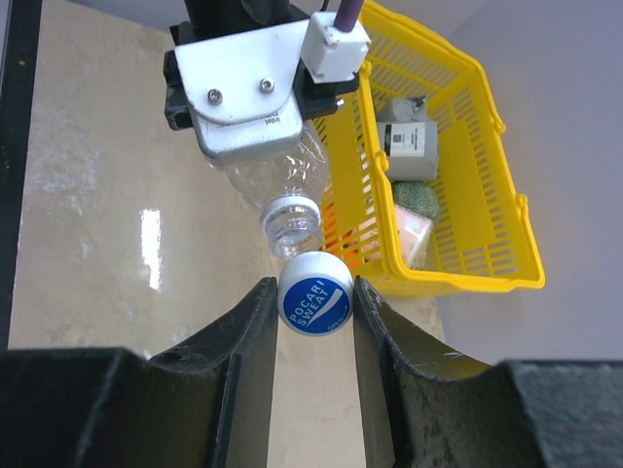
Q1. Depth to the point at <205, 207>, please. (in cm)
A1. About 59.1cm

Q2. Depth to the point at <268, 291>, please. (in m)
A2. About 0.133m

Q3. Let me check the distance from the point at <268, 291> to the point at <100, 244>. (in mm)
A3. About 450mm

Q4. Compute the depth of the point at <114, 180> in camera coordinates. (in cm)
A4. About 53.0cm

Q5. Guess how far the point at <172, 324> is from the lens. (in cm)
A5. About 50.9cm

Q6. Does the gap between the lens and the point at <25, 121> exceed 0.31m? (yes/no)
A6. Yes

